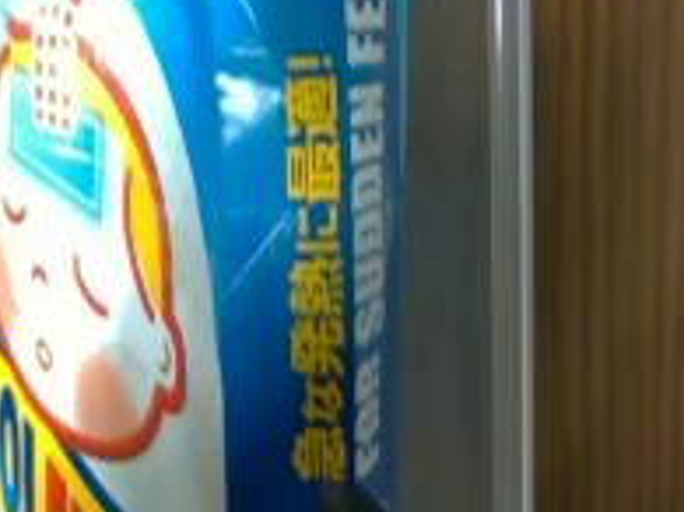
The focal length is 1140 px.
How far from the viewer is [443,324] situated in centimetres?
25.4

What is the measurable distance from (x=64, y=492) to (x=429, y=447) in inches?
5.39

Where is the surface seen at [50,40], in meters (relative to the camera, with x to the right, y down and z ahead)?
(-0.033, -0.025, 0.125)

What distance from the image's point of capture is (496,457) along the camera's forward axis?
0.269 meters

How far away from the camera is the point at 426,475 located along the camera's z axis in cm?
26.1

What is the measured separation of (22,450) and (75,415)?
0.017 m

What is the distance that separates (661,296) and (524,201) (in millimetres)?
45

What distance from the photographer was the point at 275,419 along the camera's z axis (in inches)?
4.29

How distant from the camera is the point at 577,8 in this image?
0.825 feet

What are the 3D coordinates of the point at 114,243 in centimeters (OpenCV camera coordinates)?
(-2.4, -0.1, 12.0)

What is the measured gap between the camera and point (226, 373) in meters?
0.108

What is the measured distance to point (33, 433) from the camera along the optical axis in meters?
0.138

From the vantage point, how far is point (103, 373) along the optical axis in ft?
0.405

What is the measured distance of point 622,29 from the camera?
25.8 cm

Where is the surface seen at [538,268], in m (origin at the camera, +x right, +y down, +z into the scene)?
(0.041, 0.002, 0.262)
